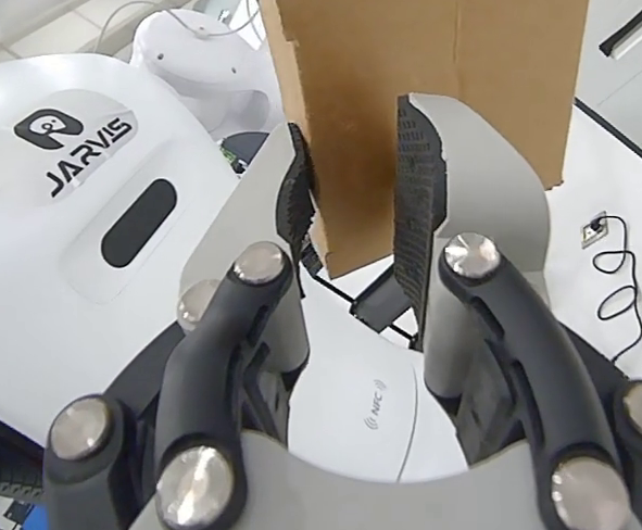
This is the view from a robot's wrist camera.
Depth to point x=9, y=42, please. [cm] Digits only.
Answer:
511.6
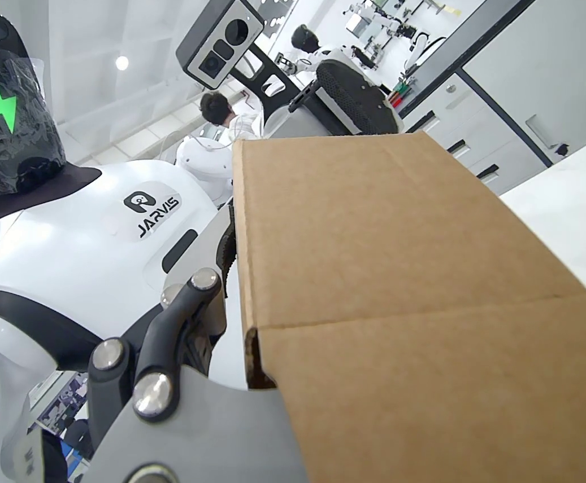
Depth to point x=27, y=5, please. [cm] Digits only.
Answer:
253.7
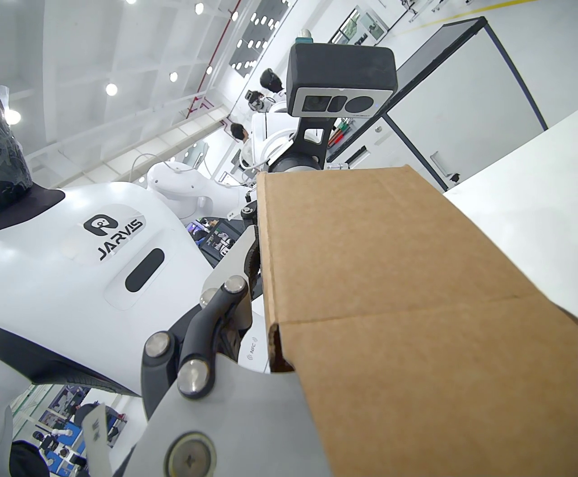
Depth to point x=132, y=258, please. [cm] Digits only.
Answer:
28.0
